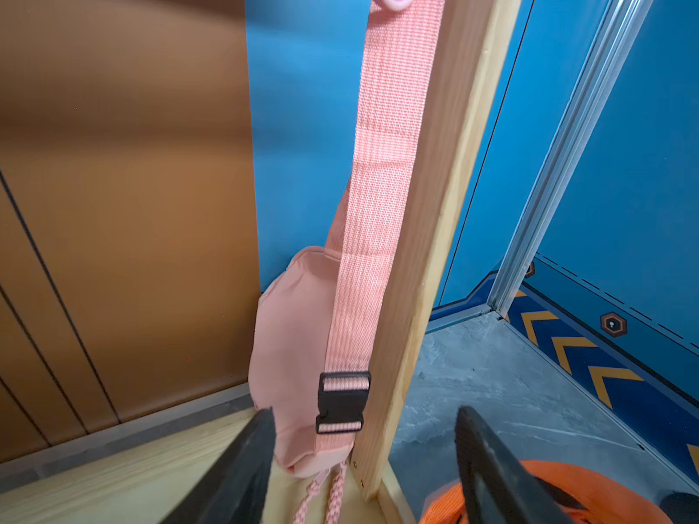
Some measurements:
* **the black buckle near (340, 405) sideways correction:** left 2.3 cm
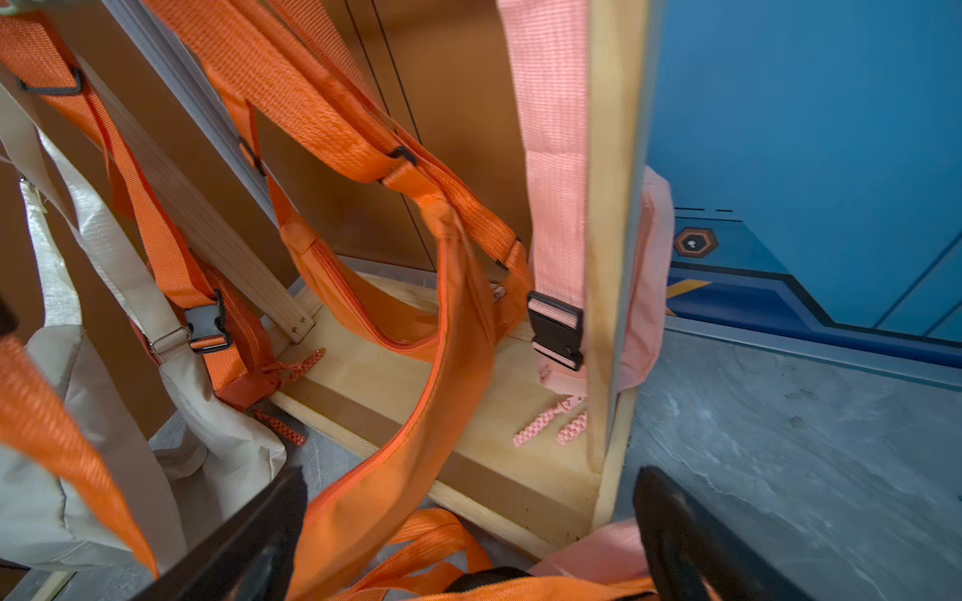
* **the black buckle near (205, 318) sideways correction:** left 29.9 cm
